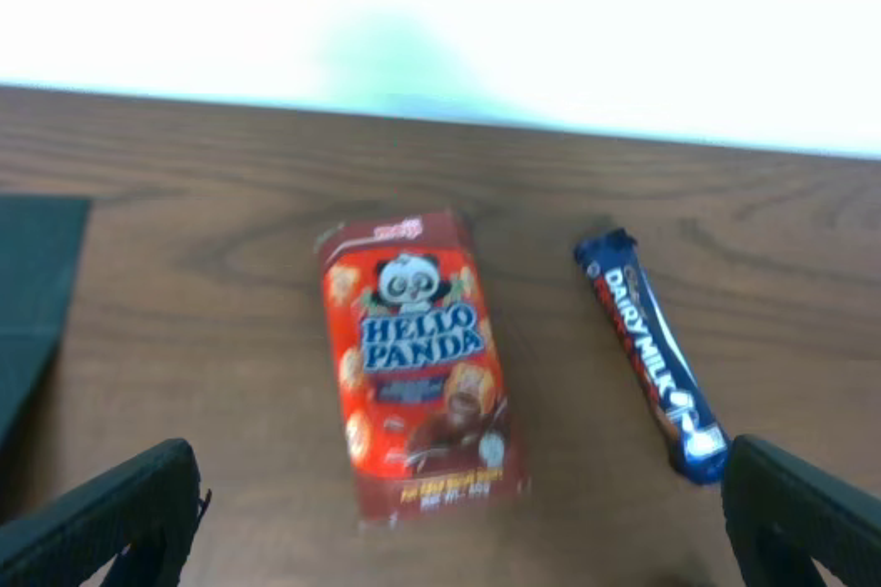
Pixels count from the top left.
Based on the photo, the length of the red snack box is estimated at 13.7 centimeters.
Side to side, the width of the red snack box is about 7.4 centimeters.
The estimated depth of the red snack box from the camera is 23.7 centimeters.
